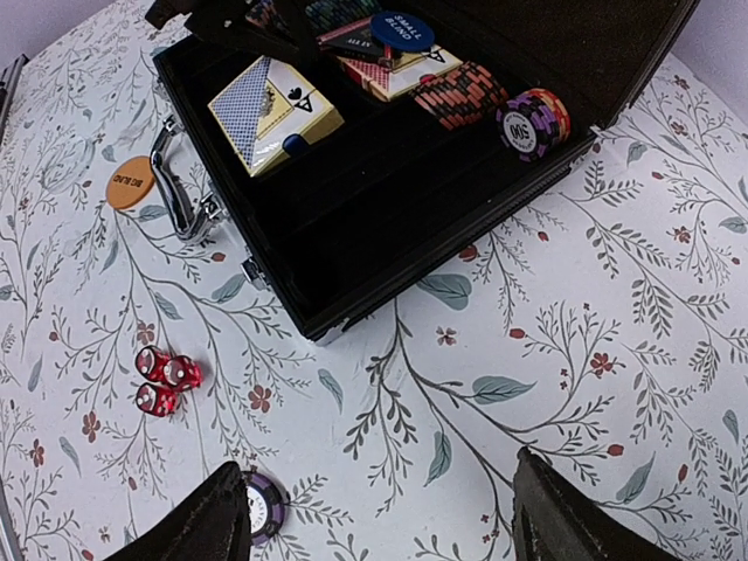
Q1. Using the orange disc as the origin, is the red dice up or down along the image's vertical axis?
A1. down

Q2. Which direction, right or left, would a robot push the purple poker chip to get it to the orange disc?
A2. left

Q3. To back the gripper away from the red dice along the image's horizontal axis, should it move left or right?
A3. right

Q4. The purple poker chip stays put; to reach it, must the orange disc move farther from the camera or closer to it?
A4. closer

